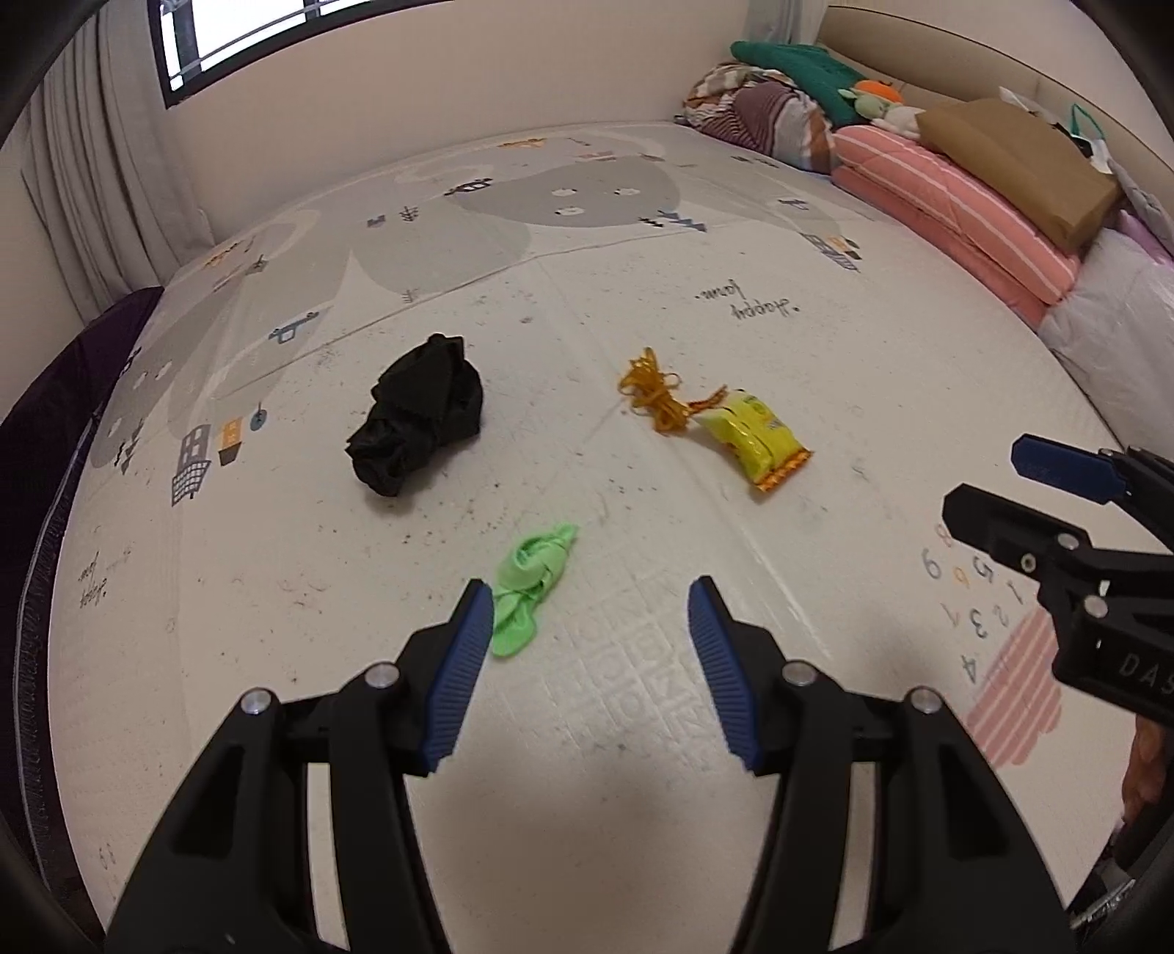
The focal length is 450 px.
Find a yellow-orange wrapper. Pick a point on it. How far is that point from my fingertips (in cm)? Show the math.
Where the fingertips would meet: at (588, 594), depth ≈ 13.1 cm
Yellow-orange wrapper: at (768, 452), depth ≈ 28.8 cm
Ahead = object depth - fingertip depth = 28.8 - 13.1 = 15.7 cm
Right of the fingertips ≈ 12.1 cm
Down from the fingertips ≈ -5.1 cm
Total distance = √(ahead² + right² + down²) = √(15.7² + 12.1² + (-5.1)²) = 20.5 cm
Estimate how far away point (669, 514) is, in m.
0.288
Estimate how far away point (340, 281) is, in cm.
49.0
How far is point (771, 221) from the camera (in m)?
0.544
